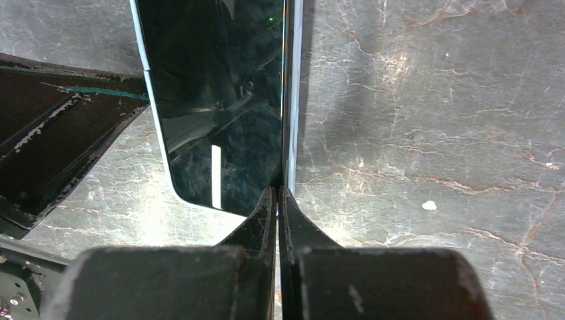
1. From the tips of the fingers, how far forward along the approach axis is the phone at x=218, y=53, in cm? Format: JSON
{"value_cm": 3.6}
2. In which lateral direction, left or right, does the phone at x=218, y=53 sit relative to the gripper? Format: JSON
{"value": "left"}
